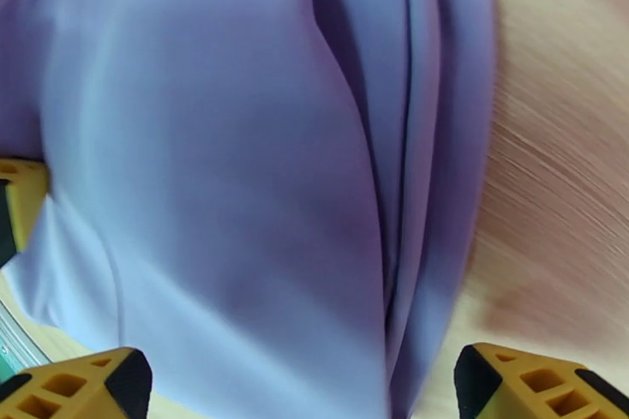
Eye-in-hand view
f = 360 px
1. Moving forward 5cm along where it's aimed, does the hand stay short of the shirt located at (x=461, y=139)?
No
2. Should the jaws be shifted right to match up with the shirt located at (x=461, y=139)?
Yes
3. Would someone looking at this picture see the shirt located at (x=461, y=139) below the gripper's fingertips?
No
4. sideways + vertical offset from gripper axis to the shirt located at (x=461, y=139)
Right by 4.0cm, then up by 5.8cm
